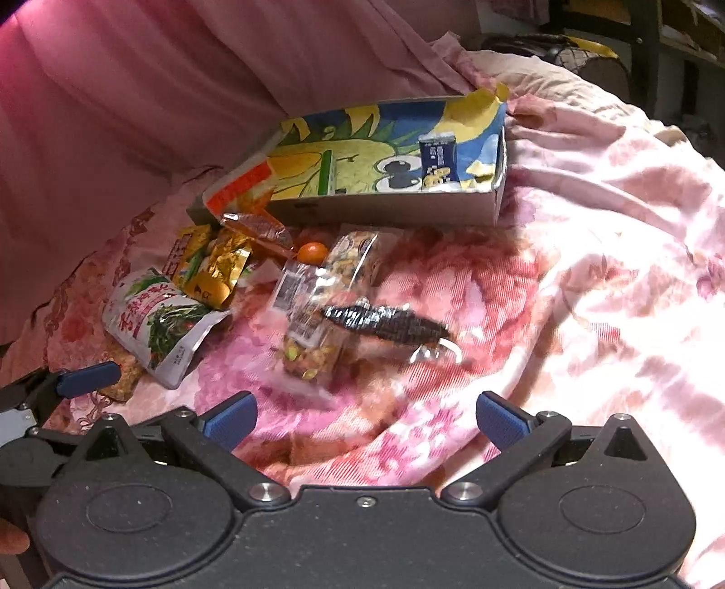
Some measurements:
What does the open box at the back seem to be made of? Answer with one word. Cardboard
In terms of distance to the camera, which is greater: the spot at pixel <97, 322> or the spot at pixel <421, 99>? the spot at pixel <421, 99>
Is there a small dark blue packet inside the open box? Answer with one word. Yes
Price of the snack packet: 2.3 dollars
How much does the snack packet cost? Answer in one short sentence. The snack packet costs 2.3 dollars.
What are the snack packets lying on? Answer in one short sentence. They are lying on pink floral fabric.
